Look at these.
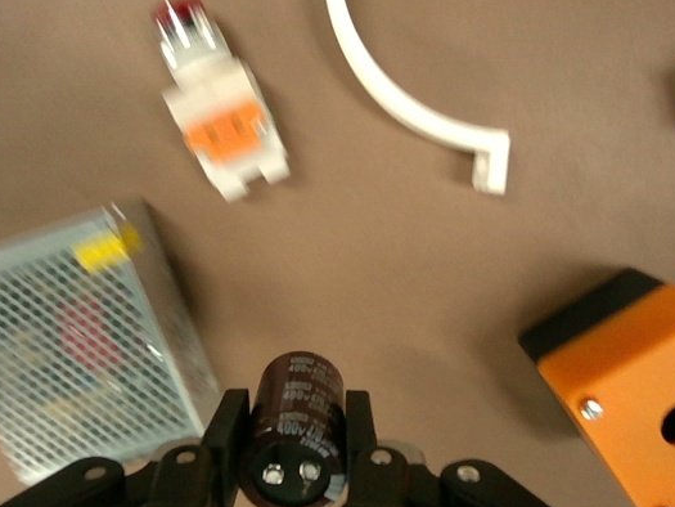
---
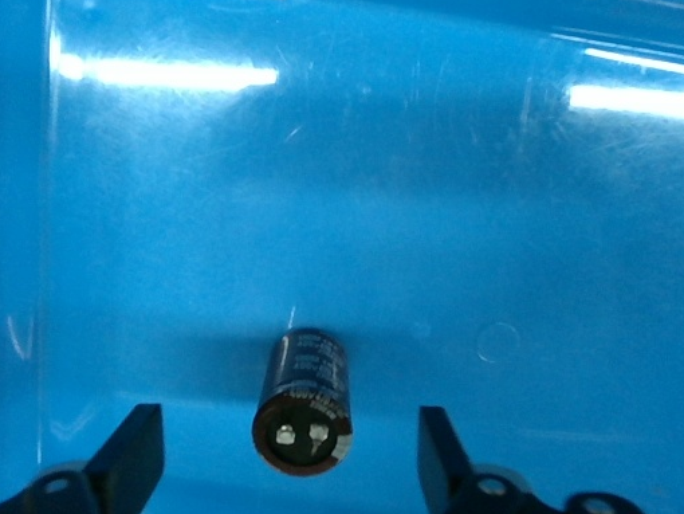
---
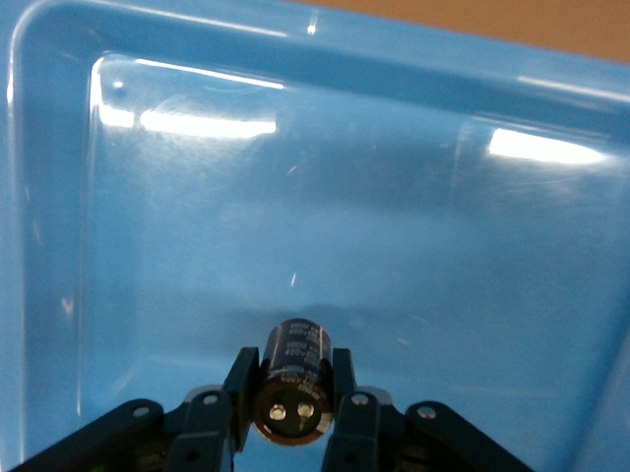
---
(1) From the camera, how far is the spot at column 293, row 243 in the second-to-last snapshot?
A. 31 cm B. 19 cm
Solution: B
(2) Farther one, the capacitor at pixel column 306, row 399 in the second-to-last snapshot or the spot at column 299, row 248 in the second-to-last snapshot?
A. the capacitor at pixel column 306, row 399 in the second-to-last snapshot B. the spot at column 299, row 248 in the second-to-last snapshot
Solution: B
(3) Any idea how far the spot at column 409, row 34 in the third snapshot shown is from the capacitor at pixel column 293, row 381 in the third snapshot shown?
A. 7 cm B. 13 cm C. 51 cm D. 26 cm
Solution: B
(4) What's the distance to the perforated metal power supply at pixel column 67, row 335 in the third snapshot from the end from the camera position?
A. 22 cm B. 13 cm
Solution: A
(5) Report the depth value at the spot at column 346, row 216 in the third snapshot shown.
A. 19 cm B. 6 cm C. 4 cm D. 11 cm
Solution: A
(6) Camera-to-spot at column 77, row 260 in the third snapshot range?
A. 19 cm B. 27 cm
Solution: A
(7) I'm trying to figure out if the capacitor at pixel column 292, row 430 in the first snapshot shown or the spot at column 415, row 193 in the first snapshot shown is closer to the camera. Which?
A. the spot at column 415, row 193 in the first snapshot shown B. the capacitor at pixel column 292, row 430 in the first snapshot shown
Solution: B
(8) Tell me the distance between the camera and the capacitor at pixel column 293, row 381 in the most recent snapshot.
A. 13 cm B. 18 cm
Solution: A
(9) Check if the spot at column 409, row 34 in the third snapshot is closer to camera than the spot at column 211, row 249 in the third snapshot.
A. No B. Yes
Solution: B
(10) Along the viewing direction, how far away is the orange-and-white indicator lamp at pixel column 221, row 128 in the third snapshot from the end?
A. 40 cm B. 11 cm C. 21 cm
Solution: C
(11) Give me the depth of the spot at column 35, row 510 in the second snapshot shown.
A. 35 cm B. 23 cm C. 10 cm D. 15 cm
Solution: C
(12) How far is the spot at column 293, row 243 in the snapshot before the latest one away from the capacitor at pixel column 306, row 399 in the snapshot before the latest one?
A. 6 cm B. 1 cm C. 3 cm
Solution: A
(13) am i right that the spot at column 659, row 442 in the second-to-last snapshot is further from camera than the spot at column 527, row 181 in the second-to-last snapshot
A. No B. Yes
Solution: B
